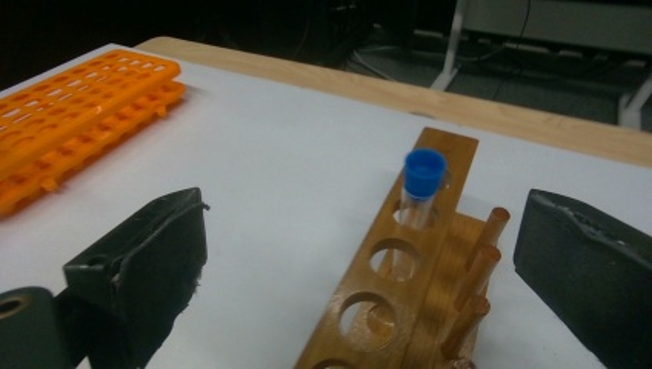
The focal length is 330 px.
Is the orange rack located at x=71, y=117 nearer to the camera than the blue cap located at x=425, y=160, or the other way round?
The blue cap is nearer.
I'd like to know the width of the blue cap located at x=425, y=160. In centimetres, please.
I'd say 1.5 cm.
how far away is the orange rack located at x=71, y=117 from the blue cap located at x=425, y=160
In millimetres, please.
Around 360 mm.
